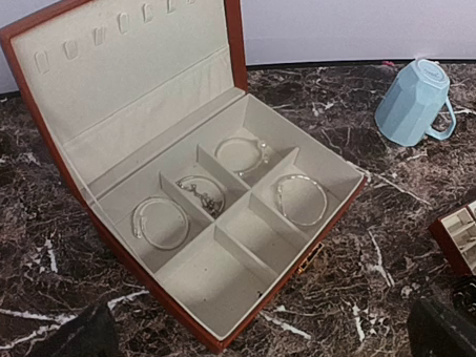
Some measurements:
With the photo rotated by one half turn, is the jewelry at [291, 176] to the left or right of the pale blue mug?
right
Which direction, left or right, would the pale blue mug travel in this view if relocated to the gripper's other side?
left
